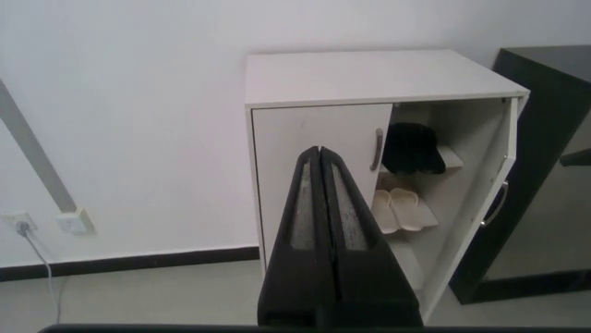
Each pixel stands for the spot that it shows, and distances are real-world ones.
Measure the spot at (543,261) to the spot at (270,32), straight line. 47.5 in
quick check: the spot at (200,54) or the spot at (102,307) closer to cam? the spot at (200,54)
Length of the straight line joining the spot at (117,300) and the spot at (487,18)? 62.9 in
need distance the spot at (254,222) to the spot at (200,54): 26.1 in
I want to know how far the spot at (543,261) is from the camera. 42.2 in
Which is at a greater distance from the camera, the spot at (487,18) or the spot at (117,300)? the spot at (117,300)
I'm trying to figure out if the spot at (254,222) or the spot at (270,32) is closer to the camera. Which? the spot at (270,32)
